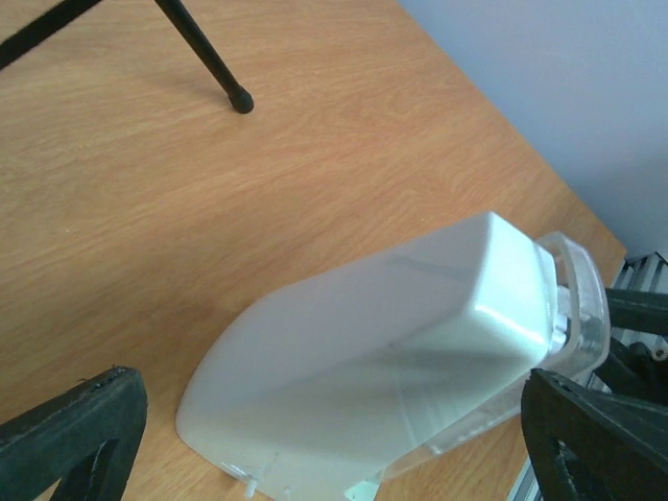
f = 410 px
Camera distance of point x=105, y=205? A rough figure will do. Spell it out.
Answer: Twenty-seven centimetres.
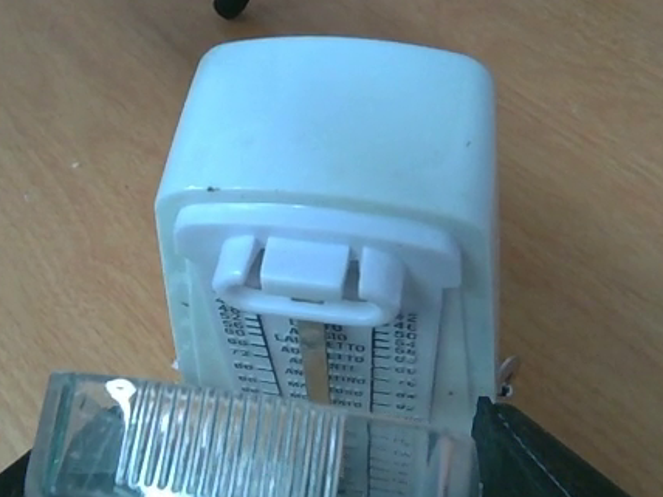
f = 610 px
Camera distance of point x=0, y=411? A rough figure will do. Spell it out.
Answer: Twenty-six centimetres.
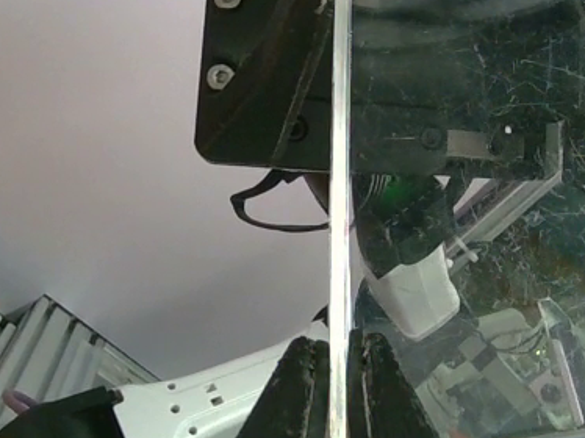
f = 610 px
Camera distance of point x=369, y=424? A rough figure will do. Spell it out.
Answer: Seven centimetres.
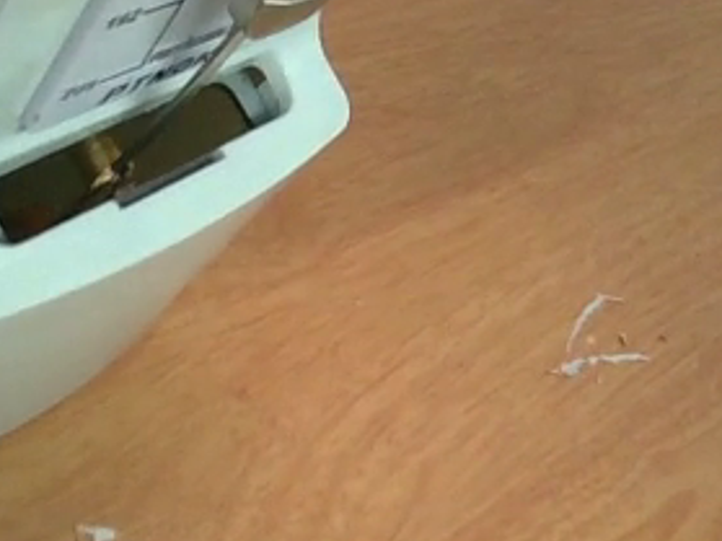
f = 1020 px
Camera distance of point x=420, y=262? A rough figure will do. Spell it out.
Answer: Twenty-six centimetres.
